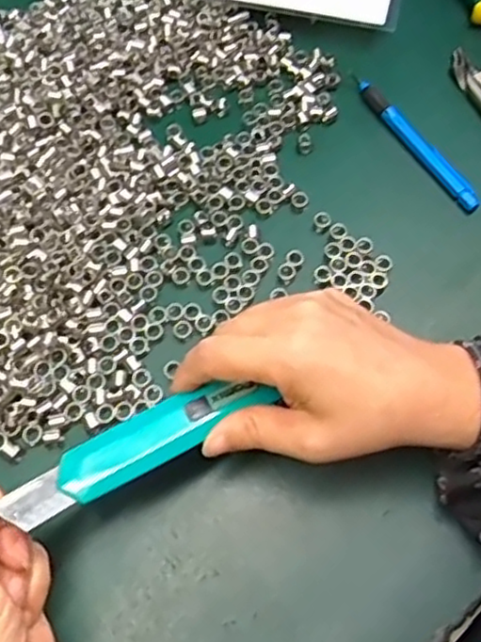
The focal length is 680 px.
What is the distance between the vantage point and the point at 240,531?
14.37 inches

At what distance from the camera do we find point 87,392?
38.7cm

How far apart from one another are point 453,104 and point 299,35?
122 mm

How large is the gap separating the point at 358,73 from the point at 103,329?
251mm

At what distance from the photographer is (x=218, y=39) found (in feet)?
1.559

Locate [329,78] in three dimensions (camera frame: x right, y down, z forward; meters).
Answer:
(0.063, -0.171, 0.463)

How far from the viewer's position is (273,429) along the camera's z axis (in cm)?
31.2

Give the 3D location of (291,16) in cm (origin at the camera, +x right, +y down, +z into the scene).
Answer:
(3.7, -22.4, 47.9)

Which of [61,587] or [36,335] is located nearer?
[61,587]

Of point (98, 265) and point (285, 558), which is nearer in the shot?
point (285, 558)

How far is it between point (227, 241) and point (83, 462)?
0.165m

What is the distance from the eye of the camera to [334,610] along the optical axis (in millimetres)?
350

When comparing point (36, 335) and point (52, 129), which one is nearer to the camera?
point (36, 335)

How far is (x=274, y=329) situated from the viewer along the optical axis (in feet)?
1.004

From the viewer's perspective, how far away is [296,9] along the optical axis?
0.477 meters

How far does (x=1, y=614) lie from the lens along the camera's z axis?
0.296m

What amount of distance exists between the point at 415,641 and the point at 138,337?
20.9 centimetres

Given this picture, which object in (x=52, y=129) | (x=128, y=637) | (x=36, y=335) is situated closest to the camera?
(x=128, y=637)

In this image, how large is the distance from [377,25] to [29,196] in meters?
0.263

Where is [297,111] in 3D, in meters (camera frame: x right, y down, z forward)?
(0.039, -0.143, 0.452)

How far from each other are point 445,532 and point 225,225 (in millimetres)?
212

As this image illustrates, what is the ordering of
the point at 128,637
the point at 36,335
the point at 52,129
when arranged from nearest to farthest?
the point at 128,637 → the point at 36,335 → the point at 52,129

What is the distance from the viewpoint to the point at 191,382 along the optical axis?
12.68 inches
